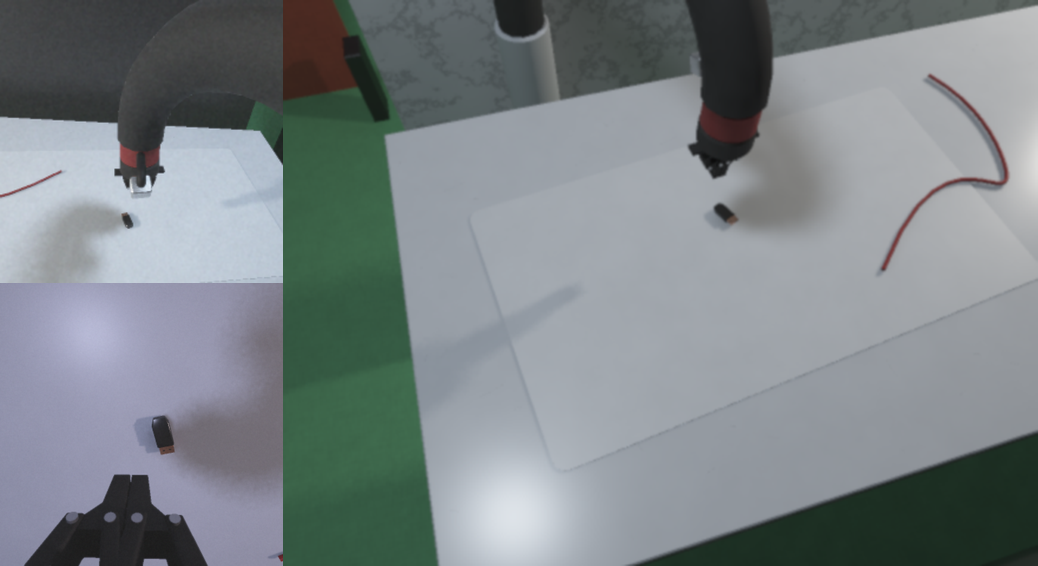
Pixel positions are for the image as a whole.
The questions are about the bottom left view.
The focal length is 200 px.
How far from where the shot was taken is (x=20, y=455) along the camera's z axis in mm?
224

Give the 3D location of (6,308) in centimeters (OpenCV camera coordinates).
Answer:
(-10.7, -9.2, 16.9)

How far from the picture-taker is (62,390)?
19.1 cm

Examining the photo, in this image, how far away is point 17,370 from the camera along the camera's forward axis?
0.188m

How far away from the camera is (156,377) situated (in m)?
0.178

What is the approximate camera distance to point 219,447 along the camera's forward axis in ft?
0.650

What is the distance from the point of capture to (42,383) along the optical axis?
7.50 inches

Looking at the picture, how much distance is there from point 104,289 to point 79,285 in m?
0.019

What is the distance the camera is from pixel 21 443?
218 mm

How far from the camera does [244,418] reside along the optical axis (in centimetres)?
18.4

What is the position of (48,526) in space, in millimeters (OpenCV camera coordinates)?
(-116, 129, 263)

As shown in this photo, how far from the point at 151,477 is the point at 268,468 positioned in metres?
0.121

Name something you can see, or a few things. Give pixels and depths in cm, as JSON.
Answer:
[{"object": "plug", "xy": [163, 434], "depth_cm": 18.9}]
